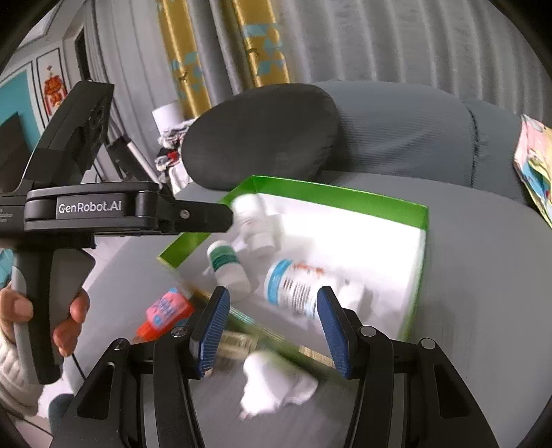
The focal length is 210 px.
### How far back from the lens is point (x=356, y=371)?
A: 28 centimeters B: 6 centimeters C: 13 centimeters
B

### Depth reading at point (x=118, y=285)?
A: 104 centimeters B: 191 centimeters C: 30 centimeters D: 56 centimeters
C

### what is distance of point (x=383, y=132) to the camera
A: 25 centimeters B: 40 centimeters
B

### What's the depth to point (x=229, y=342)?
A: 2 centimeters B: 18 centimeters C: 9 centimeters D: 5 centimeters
B

